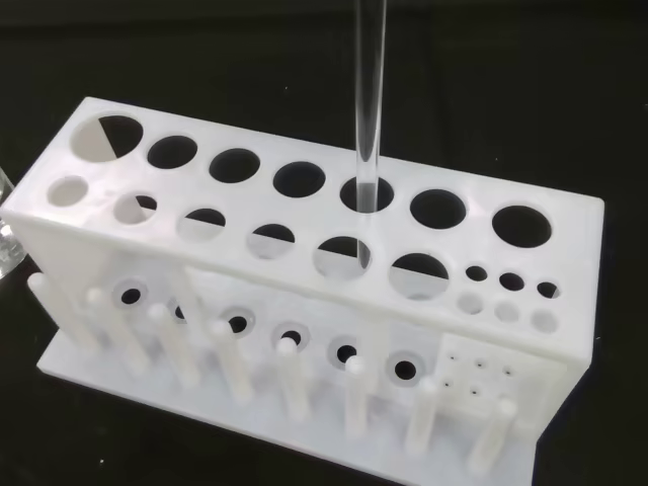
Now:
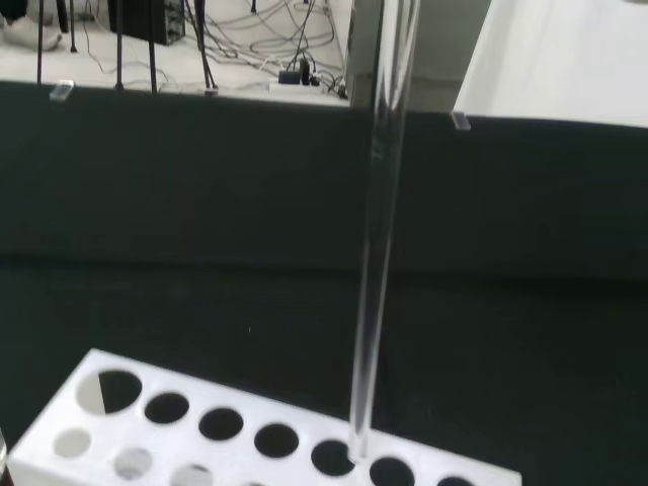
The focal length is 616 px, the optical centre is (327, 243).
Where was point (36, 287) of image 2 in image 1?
[53, 59]
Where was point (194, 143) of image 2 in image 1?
out of view
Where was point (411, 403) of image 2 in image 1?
[475, 155]
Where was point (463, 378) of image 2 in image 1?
[540, 123]
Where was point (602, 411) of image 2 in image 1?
out of view
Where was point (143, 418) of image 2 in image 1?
[145, 164]
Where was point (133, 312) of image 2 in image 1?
[156, 78]
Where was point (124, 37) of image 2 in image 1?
out of view
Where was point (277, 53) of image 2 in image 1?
out of view
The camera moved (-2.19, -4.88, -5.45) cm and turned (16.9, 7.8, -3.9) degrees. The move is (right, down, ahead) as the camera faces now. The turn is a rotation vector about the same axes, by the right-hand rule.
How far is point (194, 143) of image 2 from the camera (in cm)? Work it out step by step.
Same point in image 1: out of view, so can't triangulate
Estimated depth ~ 68.8 cm
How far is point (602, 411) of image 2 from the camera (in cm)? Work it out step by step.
Same point in image 1: out of view, so can't triangulate
Estimated depth ~ 44.9 cm
